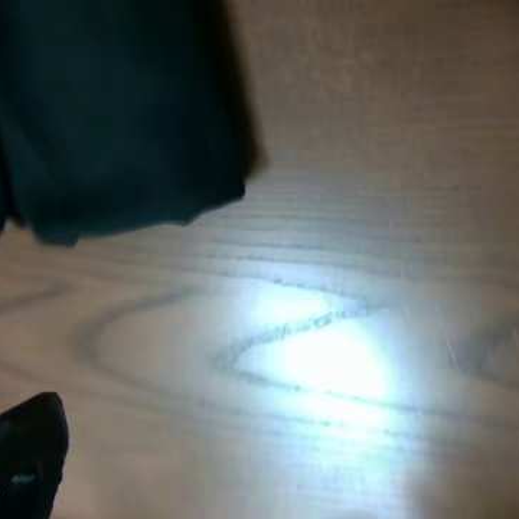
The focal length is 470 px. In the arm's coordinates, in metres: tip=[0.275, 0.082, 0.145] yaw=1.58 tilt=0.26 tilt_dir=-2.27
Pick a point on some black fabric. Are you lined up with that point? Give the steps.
Black fabric: pixel (39, 113)
Where the gripper would land: (354, 248)
Gap right in the image ≈ -0.153 m
Gap up in the image ≈ 0.066 m
Image right, in the arm's axes = (cos(yaw), sin(yaw)) = (cos(1.58), sin(1.58)) = (-0.009, 1.000)
Image up, in the arm's axes = (-sin(yaw), cos(yaw)) = (-1.000, -0.009)
Move = gap right · image right + gap up · image up = -0.153 · (-0.009, 1.000) + 0.066 · (-1.000, -0.009) = (-0.065, -0.154) m
Target = tip + move = (0.275, 0.082) + (-0.065, -0.154) = (0.210, -0.072) m
Length of the move = √((-0.065)² + (-0.154)²) = 0.167 m
Lined up (within 0.02 m)? 0.167 ≥ 0.02, so no
